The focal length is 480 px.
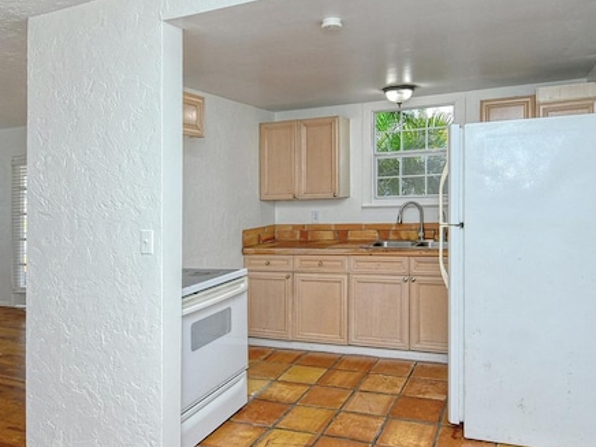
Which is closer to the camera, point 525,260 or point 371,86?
point 525,260

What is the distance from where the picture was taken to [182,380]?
2379mm

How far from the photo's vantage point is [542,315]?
2.26 metres

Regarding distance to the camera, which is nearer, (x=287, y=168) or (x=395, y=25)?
(x=395, y=25)

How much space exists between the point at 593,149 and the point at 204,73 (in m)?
2.37

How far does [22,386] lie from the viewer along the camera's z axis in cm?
363

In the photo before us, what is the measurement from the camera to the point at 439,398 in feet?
9.67

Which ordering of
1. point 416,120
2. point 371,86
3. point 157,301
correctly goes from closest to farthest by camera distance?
point 157,301 → point 371,86 → point 416,120

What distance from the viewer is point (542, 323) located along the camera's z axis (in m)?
2.26

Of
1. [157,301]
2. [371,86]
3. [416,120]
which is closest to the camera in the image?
[157,301]

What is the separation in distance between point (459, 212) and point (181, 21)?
1625 millimetres

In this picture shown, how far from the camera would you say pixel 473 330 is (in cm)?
240

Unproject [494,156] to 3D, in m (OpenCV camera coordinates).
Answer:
(0.98, -0.33, 2.32)

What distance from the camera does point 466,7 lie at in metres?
2.08

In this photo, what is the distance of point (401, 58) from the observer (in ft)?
9.45

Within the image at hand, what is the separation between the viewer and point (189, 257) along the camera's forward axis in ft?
12.2

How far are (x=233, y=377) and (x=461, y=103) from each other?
2857 millimetres

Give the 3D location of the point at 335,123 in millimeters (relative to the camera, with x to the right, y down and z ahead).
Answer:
(341, -893, 4237)

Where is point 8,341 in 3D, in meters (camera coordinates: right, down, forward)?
(-2.81, 1.15, 4.86)

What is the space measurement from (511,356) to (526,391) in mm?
184

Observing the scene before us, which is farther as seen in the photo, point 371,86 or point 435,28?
point 371,86

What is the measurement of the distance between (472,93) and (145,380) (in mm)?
3282

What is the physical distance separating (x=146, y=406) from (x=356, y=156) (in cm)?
299
